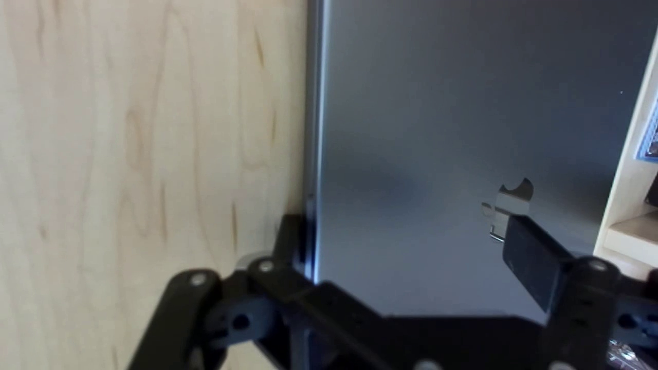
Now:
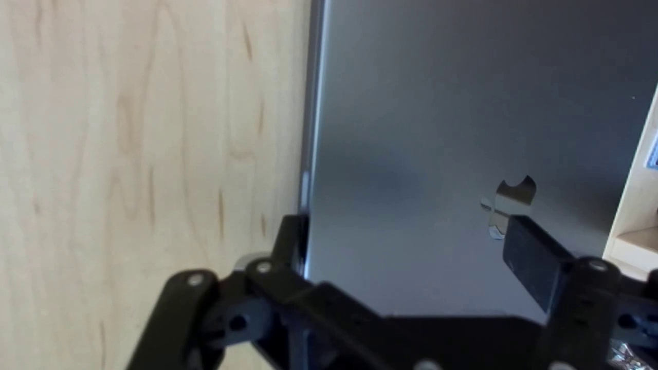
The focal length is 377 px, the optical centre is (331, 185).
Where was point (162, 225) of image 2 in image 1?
[174, 243]
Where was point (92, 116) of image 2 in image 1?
[100, 133]
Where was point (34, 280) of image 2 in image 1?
[42, 310]
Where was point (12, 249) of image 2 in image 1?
[17, 279]
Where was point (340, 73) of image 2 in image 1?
[353, 78]
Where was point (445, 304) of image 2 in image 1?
[453, 304]
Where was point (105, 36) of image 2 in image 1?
[112, 46]
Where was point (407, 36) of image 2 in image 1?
[417, 38]
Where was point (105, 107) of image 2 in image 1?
[113, 123]
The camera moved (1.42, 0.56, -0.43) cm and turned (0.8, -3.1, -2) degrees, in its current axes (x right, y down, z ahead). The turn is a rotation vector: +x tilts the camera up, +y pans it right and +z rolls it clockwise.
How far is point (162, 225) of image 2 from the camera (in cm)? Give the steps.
Match in image 1: (174, 243)
Lens distortion: small
Without the rotation = (174, 243) rotated by (-0.8, 3.1, 2) degrees = (195, 242)
Disparity in x = 195 - 162 = 33 px
Pixels from centre = 195 - 331 = -136 px
Depth = (focal length × move right - pixels from centre × move ahead) / disparity = (377 × 1.42 - (-136) × (-0.43)) / 33 = (535.34 - 58.48) / 33 = 476.86 / 33 = 14.5 cm
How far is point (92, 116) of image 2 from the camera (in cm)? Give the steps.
Match in image 1: (100, 133)
Lens distortion: small
Without the rotation = (100, 133) rotated by (-0.8, 3.1, 2) degrees = (129, 132)
Disparity in x = 129 - 92 = 37 px
Pixels from centre = 129 - 331 = -202 px
Depth = (focal length × move right - pixels from centre × move ahead) / disparity = (377 × 1.42 - (-202) × (-0.43)) / 37 = (535.34 - 86.86) / 37 = 448.48 / 37 = 12.1 cm
